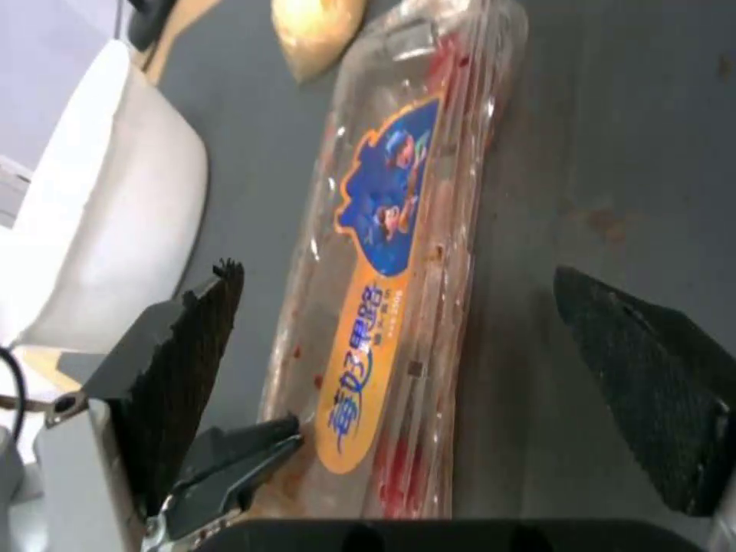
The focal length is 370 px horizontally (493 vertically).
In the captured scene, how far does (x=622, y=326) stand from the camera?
88 millimetres

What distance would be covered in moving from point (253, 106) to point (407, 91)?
19.0cm

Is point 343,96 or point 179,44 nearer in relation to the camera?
point 343,96

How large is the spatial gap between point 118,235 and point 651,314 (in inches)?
12.43

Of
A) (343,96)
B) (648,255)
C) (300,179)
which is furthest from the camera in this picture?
(300,179)

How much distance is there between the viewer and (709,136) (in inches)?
5.17

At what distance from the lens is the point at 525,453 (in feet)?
0.456

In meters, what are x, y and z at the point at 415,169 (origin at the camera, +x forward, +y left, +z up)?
(0.165, -0.021, 0.036)

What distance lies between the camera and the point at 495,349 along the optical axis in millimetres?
155

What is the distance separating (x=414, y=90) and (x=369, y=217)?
0.053 metres

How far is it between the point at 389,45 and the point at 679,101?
0.129 metres

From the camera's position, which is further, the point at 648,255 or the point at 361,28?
the point at 361,28

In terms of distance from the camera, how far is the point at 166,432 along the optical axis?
0.268ft

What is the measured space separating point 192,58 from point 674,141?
1.642 ft

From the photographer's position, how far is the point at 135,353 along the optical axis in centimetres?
8.1

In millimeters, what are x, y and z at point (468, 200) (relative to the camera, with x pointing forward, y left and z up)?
(152, -41, 24)

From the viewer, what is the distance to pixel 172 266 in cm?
30.6

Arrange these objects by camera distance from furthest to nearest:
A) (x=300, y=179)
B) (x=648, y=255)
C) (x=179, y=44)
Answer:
(x=179, y=44) → (x=300, y=179) → (x=648, y=255)

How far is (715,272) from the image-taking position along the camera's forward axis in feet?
0.397

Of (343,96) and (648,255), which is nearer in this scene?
(648,255)

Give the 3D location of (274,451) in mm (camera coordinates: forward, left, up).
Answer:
(150, 38, -53)

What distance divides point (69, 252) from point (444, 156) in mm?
260

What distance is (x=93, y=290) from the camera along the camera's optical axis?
0.911 ft
